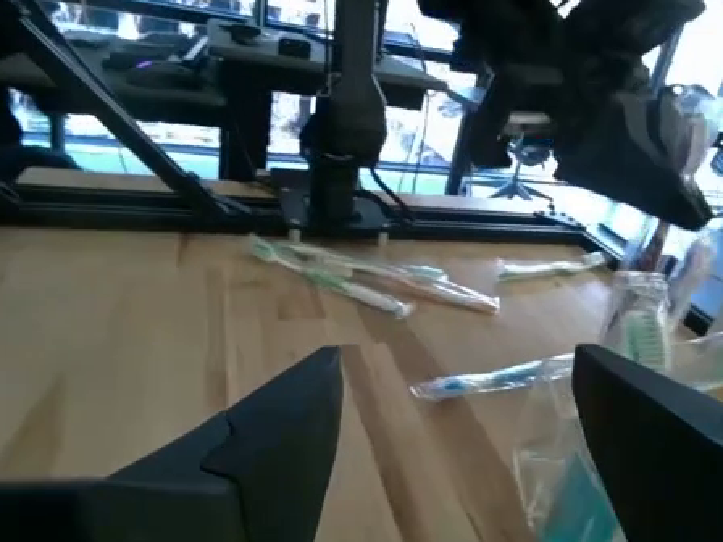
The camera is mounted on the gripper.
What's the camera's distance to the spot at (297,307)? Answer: 48.3 cm
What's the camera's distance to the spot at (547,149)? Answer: 29.1 cm
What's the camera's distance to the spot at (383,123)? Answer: 57.5 cm
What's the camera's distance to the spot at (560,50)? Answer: 27.8 cm
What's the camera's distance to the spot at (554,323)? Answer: 51.8 cm
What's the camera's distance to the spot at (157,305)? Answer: 45.4 cm
